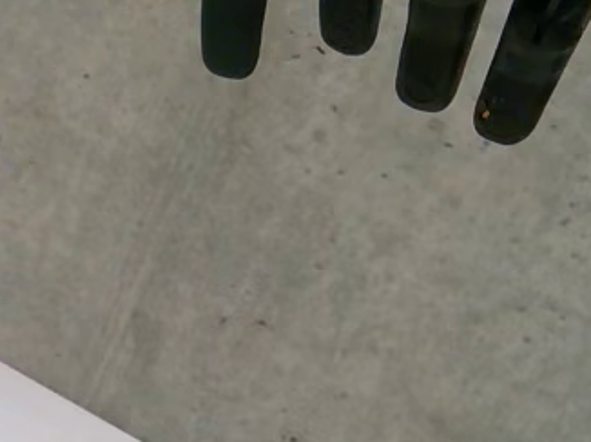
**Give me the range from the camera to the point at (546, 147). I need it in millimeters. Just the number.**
659

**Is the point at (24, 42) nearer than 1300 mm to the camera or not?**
yes

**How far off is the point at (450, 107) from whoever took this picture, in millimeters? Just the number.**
674

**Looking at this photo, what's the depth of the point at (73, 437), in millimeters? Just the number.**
655

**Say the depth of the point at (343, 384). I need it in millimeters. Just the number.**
683

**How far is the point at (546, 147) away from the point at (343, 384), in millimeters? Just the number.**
279

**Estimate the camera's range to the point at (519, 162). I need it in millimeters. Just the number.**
662

